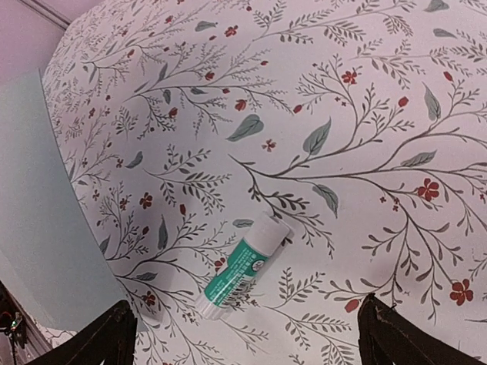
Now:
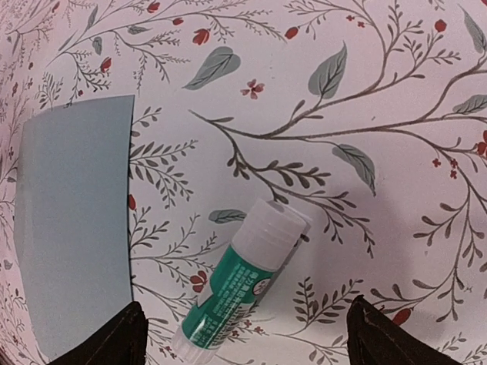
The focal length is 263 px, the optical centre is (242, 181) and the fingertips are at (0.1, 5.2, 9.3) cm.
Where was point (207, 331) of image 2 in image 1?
[220, 292]
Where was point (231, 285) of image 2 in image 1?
[239, 261]
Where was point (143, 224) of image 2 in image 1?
[189, 224]
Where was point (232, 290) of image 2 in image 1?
[239, 264]
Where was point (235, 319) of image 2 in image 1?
[239, 285]
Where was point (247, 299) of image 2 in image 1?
[248, 272]
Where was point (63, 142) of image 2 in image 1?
[135, 162]
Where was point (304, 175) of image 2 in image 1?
[293, 201]
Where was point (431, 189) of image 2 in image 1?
[377, 217]
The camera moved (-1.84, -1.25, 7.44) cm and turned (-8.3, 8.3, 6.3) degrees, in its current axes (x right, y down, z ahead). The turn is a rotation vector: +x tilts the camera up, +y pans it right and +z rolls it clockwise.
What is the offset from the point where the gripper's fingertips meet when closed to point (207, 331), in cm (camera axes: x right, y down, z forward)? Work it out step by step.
Same point in image 1: (220, 292)
Lens distortion: too large to triangulate
Depth ≈ 10.2 cm
Right of the camera ≈ -1.6 cm
Down from the camera ≈ 6.6 cm
Offset = (right, down, depth) - fingertips = (-1.6, 6.6, 10.2) - (0.1, 5.2, 9.3) = (-1.7, 1.4, 0.9) cm
Would closing now pinch that exact spot? maybe
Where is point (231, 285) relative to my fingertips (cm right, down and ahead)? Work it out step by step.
Same point in image 1: (239, 261)
Lens distortion: small
Corrected for the turn = (239, 261) rotated by (8.3, -8.3, -6.3) degrees = (208, 223)
Parallax in y = 223 - 285 = -62 px
Pixels from centre = 223 - 181 = 42 px
Depth = (focal length × move down - pixels from centre × move ahead) / parallax = (263 × (-1.25) - 42 × 7.44) / (-62) = (-328.75 - 312.48) / (-62) = -641.23 / (-62) = 10.3 cm
Right of the camera ≈ -0.5 cm
Down from the camera ≈ 4.3 cm
Offset = (right, down, depth) - fingertips = (-0.5, 4.3, 10.3) - (0.1, 5.2, 9.3) = (-0.6, -0.9, 1.0) cm
Would closing now pinch that exact spot? maybe
